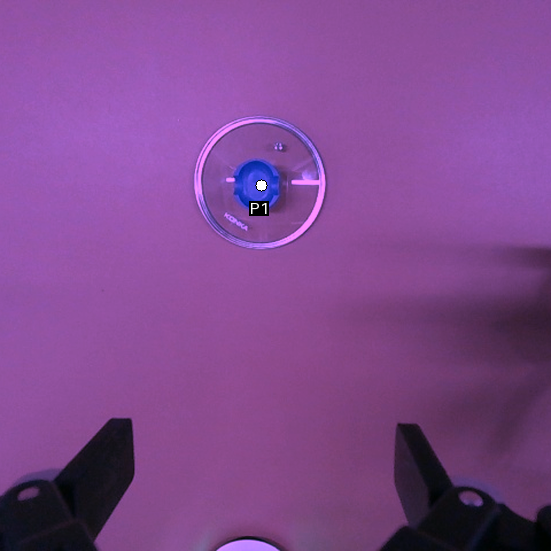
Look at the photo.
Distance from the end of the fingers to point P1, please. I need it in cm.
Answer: About 41.3 cm
